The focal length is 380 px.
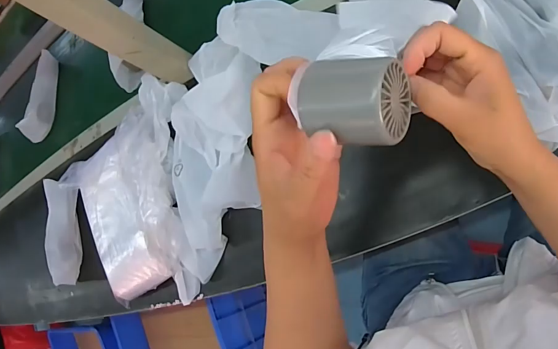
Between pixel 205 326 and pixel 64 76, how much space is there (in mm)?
834

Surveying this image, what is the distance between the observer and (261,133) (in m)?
0.265

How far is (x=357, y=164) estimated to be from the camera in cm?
47.5

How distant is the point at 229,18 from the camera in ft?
1.571

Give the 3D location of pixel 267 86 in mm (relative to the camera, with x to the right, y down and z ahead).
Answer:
(-9, -60, 256)

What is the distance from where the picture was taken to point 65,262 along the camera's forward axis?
60.1 centimetres

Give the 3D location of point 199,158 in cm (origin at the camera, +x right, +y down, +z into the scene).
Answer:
(-10.9, -2.0, 50.8)

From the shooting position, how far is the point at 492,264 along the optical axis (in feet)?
1.419

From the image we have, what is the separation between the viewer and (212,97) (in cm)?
47.0

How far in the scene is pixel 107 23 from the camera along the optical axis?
0.370m

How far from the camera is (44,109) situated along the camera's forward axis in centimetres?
69.0

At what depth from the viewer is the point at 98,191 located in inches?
21.94

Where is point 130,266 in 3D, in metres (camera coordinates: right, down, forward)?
(-0.225, 0.140, 0.522)
